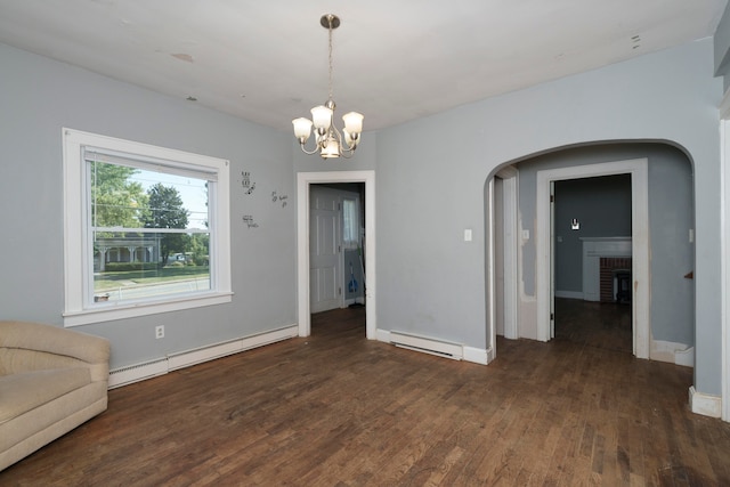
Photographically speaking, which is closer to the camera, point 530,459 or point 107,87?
point 530,459

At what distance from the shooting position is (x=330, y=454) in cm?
209

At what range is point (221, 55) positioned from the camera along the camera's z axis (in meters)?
2.69

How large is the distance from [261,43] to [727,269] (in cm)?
370

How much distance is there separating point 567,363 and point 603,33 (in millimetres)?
2992

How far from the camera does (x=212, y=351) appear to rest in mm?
3766

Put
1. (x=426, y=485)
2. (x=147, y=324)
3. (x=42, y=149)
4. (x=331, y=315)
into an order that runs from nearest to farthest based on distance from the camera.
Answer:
(x=426, y=485), (x=42, y=149), (x=147, y=324), (x=331, y=315)

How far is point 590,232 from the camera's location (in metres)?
7.38

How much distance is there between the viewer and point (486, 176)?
3.56m

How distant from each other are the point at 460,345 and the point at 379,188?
7.01 feet

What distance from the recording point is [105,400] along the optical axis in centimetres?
257

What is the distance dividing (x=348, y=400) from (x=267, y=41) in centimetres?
285

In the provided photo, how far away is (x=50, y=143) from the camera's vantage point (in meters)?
2.77

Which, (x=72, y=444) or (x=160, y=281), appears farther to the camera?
(x=160, y=281)

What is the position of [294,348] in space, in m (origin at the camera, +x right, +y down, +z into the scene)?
(-0.86, 1.28, 4.14)

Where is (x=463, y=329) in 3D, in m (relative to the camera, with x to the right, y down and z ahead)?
(1.08, 0.94, 3.73)

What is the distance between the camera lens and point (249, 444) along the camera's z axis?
2.21 meters

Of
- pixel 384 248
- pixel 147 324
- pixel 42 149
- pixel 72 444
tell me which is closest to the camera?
pixel 72 444

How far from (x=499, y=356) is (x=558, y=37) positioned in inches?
120

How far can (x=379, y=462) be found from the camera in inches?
79.0

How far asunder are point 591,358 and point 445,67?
131 inches

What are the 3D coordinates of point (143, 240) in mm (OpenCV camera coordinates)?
(-2212, -34, 3389)
